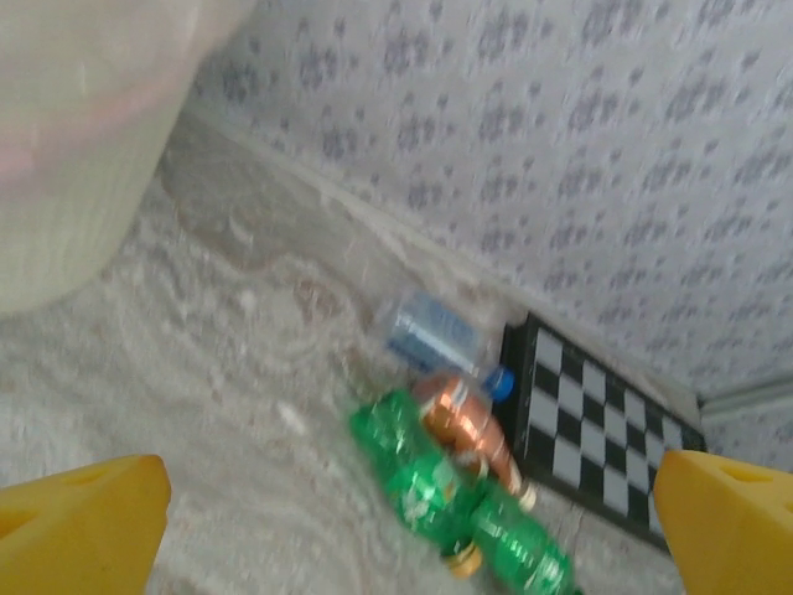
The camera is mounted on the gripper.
For a straight-on approach to the yellow cap at pixel (464, 563), shift the end effector 5 cm to the right and 29 cm down.
